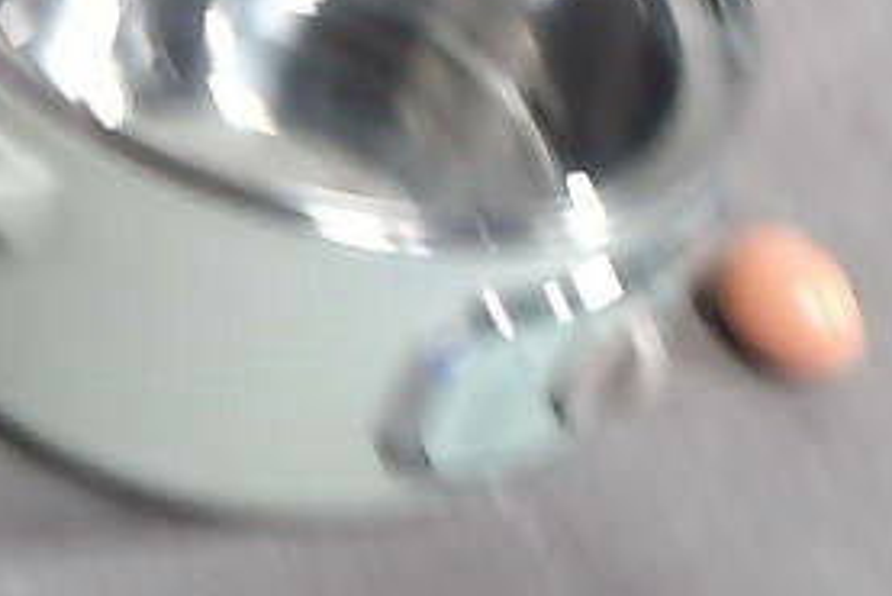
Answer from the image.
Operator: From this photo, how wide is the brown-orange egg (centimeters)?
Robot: 6.5 centimetres
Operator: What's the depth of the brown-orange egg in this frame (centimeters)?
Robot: 53.6 centimetres
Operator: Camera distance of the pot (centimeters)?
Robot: 50.3 centimetres
